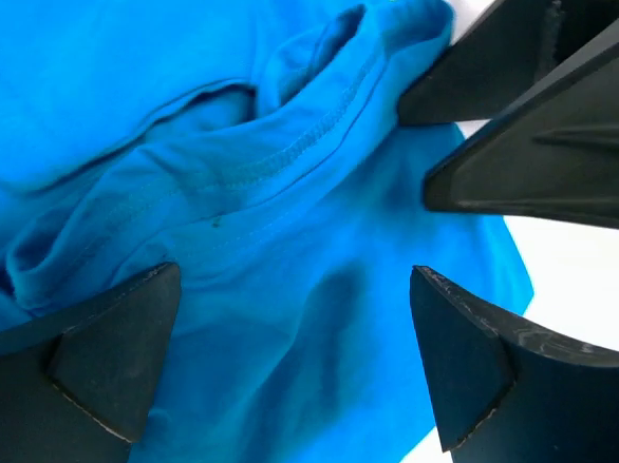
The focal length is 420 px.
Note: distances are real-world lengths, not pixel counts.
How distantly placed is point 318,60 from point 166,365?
5.16 inches

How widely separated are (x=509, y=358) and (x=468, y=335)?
19 millimetres

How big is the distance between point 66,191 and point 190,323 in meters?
0.061

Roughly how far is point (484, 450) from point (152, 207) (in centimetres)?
11.4

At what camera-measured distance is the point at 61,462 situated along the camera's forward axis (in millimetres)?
83

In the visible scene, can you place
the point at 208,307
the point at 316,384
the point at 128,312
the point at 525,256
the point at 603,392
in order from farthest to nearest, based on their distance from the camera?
the point at 525,256 > the point at 316,384 > the point at 208,307 > the point at 128,312 > the point at 603,392

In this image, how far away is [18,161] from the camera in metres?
0.123

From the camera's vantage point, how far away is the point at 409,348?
193 millimetres

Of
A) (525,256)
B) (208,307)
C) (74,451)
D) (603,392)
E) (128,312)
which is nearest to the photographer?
(603,392)

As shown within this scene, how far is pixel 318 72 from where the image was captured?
16.9cm

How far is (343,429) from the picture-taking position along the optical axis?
0.179 metres

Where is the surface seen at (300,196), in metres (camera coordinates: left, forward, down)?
(0.004, 0.164, -0.014)

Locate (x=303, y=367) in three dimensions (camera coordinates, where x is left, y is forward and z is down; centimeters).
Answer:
(0.2, 17.5, 5.7)

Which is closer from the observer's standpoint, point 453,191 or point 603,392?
point 603,392

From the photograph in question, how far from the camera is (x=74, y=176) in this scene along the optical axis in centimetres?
13.1

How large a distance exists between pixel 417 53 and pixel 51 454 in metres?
0.193

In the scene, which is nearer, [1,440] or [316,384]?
[1,440]

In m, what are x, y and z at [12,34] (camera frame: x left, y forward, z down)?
(0.091, 0.125, -0.061)

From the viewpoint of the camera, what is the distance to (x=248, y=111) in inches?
6.38

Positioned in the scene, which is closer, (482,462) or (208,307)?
(482,462)

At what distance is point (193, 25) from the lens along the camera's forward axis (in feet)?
0.495

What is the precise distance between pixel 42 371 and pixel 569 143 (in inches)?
5.29

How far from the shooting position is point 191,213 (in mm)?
143
